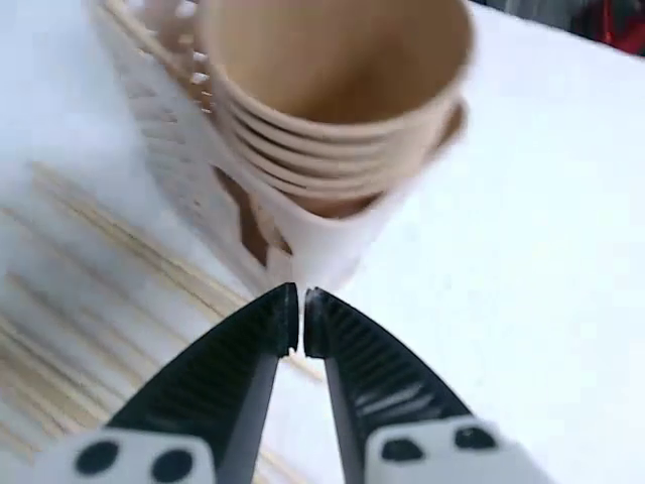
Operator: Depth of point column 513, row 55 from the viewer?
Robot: 38.2 cm or so.
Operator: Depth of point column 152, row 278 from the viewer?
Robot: 28.3 cm or so.
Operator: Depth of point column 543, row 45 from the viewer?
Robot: 39.0 cm or so.
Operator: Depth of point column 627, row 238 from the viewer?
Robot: 33.2 cm or so.
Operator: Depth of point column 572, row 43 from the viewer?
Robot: 39.4 cm or so.
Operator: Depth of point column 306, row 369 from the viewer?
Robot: 27.3 cm or so.
